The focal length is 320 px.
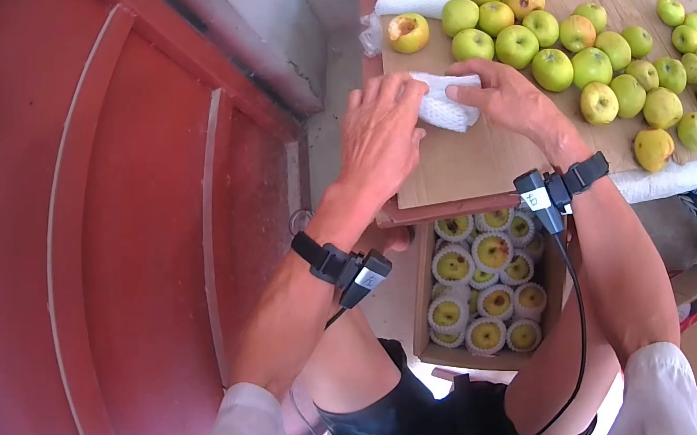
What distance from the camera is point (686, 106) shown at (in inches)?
11.07

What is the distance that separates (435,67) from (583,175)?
11.35 inches

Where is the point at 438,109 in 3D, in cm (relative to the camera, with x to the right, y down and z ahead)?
(10.4, -12.9, 35.9)

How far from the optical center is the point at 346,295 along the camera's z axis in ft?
1.147

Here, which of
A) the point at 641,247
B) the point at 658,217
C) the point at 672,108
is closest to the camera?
the point at 641,247

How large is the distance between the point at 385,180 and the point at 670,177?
414 millimetres

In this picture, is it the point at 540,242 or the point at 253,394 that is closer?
the point at 253,394

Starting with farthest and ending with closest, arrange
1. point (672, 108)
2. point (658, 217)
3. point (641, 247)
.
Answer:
point (658, 217) > point (672, 108) > point (641, 247)

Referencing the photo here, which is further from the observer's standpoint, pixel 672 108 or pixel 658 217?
pixel 658 217

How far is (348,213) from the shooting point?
31.2 cm

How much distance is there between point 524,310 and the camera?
1.857ft

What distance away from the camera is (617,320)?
0.217 metres

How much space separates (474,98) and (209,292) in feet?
1.708

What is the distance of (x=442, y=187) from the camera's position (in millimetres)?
405

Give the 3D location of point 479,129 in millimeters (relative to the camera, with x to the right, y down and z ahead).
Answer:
(173, -120, 397)

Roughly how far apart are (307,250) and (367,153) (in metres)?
0.113

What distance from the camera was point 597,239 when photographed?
0.784 ft

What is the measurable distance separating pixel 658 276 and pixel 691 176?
0.264m

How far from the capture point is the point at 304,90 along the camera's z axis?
33.94 inches

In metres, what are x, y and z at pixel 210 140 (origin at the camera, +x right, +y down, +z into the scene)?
(-0.283, -0.148, 0.594)

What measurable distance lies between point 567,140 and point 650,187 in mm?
211

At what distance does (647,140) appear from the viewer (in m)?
0.271

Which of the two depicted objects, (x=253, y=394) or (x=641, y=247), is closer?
(x=641, y=247)
